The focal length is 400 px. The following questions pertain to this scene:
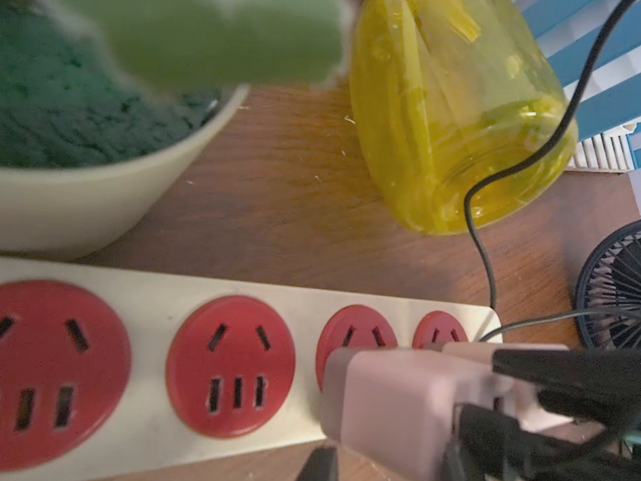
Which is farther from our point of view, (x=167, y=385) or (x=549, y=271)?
(x=549, y=271)

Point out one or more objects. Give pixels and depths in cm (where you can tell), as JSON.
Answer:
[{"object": "yellow spray bottle", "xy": [450, 90], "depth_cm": 16.0}, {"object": "pink plug adapter", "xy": [388, 398]}, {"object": "cream plant pot", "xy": [2, 208]}, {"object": "cream power strip", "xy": [151, 290]}]

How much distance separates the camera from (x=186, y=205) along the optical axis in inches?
6.63

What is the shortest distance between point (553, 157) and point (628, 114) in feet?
0.343

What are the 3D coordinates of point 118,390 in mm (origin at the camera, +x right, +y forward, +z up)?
(-56, 126, -40)

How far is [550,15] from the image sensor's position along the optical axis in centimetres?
23.9

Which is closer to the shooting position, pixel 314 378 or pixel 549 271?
pixel 314 378

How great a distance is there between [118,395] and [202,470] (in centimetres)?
4.0

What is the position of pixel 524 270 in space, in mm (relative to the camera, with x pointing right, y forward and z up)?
(157, 284, -22)

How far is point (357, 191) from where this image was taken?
218 mm

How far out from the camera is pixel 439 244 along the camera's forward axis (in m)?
0.240

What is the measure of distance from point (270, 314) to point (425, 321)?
0.080m

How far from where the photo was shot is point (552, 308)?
291 millimetres

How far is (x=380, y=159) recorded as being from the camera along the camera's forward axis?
7.24 inches

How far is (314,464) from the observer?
0.290 feet

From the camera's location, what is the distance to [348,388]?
134 mm

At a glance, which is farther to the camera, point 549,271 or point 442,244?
point 549,271
